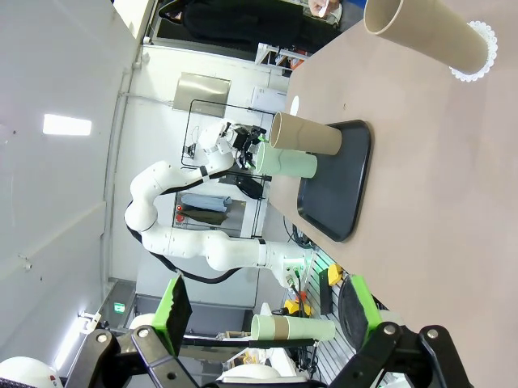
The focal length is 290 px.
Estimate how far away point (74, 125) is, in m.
2.714
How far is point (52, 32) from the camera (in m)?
1.807
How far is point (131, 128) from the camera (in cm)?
407.3
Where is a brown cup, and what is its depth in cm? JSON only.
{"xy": [294, 132], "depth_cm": 63.1}
